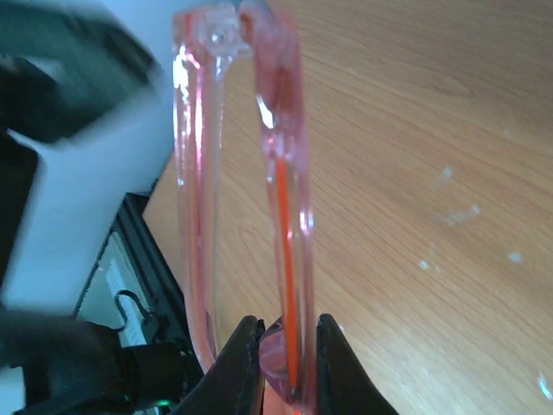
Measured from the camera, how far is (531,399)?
19.3 centimetres

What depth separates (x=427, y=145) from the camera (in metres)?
0.255

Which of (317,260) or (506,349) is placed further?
(317,260)

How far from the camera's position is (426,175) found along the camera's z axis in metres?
0.253

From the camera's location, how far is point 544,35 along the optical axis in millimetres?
215

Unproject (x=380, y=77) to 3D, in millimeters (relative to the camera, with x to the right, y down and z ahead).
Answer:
(84, -105, 293)

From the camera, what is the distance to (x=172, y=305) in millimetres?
439

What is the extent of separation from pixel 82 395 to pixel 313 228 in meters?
0.230

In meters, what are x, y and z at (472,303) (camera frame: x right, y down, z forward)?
(0.120, 0.059, 0.220)

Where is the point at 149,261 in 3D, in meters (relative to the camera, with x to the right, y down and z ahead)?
(-0.175, 0.075, 0.504)

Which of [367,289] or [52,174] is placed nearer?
[367,289]

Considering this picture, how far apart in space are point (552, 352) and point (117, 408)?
0.329 metres

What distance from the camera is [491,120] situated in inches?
9.00

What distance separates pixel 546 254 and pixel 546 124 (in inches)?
2.97

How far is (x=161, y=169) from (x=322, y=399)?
1.900 ft

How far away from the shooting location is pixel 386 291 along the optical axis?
26.0 centimetres

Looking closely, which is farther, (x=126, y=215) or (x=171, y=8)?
(x=126, y=215)

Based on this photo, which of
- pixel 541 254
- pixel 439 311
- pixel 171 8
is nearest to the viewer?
pixel 541 254

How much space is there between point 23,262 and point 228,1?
502 mm

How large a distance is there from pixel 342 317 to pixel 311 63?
0.235 meters

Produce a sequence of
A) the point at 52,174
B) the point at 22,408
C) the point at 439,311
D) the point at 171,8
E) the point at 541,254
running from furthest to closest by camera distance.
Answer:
the point at 52,174, the point at 171,8, the point at 22,408, the point at 439,311, the point at 541,254

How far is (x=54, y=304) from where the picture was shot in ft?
2.123

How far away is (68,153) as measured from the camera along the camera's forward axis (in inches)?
20.03
